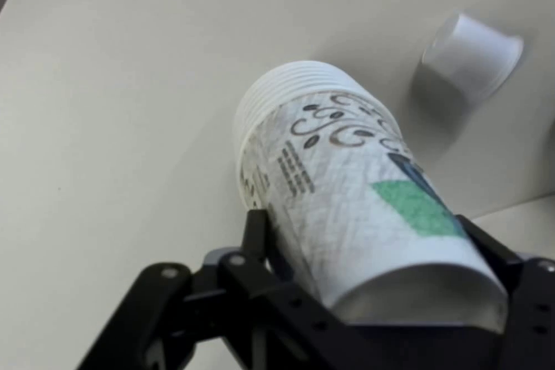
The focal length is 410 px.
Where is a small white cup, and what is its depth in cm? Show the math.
Pixel: (471, 55)
Opposite edges: (441, 27), (506, 78)
Size in the image = sqrt((506 - 441)^2 + (78 - 27)^2) = 83 px
Physical size ≈ 5.5 cm
Depth = focal length * physical size / size in the image = 410 * 5.5 / 83 = 27.2 cm
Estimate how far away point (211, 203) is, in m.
0.312
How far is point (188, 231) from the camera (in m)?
0.317
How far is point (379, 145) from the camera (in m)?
0.147
